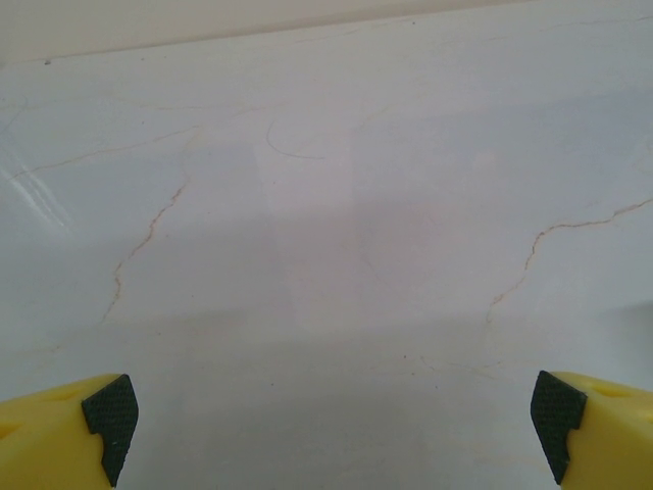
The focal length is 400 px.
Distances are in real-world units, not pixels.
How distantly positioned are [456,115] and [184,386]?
0.24m

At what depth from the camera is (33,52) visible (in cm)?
38.2

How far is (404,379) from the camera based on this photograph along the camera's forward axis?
163 mm

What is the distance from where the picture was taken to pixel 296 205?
0.23m

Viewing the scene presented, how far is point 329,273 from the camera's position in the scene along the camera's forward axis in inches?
7.85

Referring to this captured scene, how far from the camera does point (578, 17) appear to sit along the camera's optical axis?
0.36 m

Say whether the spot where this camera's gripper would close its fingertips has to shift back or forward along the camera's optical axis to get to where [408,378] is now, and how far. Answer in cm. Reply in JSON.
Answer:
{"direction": "forward", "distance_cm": 6.9}

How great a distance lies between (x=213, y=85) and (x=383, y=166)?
0.17m

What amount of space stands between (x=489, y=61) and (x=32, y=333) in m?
0.36

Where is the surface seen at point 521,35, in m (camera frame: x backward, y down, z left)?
(-0.348, -0.183, -0.171)

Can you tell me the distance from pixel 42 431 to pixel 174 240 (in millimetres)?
163

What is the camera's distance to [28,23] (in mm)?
364

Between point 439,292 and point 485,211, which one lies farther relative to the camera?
point 485,211

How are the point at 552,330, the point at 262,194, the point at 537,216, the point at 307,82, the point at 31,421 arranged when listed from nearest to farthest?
the point at 31,421, the point at 552,330, the point at 537,216, the point at 262,194, the point at 307,82

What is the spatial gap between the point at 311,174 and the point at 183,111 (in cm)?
13.0

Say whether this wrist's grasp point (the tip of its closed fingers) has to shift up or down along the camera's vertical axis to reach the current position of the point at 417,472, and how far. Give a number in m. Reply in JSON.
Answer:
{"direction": "down", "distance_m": 0.046}

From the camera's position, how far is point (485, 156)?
24.7cm

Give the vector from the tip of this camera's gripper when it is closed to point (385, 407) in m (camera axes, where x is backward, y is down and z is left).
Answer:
(-0.062, 0.029, -0.021)

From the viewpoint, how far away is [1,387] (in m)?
0.17

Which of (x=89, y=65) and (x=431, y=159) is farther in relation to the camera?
(x=89, y=65)

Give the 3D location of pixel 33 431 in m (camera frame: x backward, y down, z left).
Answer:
(-0.066, 0.031, 0.049)

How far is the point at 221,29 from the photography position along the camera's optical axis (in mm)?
389

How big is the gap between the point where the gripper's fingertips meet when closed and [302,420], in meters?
0.07

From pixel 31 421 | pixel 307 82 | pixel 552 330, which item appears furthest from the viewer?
pixel 307 82

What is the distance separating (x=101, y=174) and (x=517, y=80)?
1.008 ft

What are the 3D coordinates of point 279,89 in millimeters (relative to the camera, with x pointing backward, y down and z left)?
(-318, -123, 38)

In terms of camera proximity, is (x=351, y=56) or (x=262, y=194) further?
(x=351, y=56)
